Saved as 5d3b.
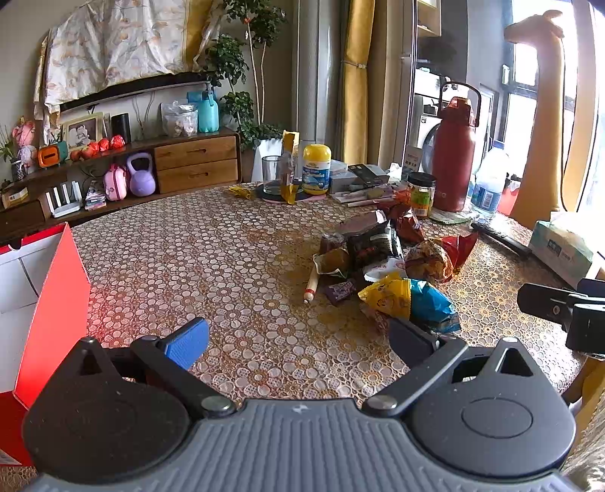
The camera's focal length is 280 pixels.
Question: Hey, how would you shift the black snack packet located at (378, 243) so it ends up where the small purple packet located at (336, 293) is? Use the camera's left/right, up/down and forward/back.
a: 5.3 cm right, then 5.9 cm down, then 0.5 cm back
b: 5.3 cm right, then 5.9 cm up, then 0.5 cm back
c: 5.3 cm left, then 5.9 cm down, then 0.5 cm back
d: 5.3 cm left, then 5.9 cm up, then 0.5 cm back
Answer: c

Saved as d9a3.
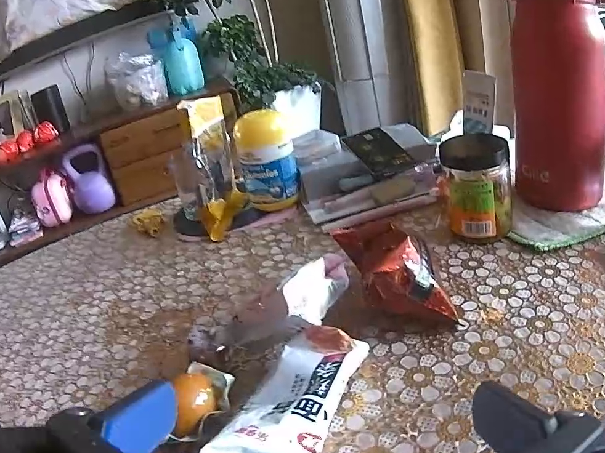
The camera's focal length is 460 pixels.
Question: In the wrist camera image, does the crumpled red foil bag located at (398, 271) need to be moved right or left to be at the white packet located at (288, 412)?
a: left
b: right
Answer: a

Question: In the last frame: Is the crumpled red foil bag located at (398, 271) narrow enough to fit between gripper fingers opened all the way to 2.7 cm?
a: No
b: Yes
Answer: a

